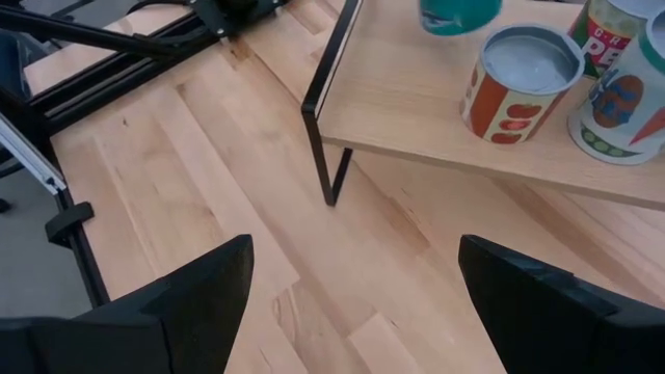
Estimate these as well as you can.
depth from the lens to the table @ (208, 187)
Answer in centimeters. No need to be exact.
Approx. 44 cm.

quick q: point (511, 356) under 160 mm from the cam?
Yes.

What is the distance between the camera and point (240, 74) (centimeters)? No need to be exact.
Approx. 53 cm.

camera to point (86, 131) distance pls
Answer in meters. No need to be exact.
Approx. 0.51 m.

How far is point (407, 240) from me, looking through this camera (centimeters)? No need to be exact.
Approx. 38 cm.

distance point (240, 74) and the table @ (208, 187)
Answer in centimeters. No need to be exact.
Approx. 20 cm.

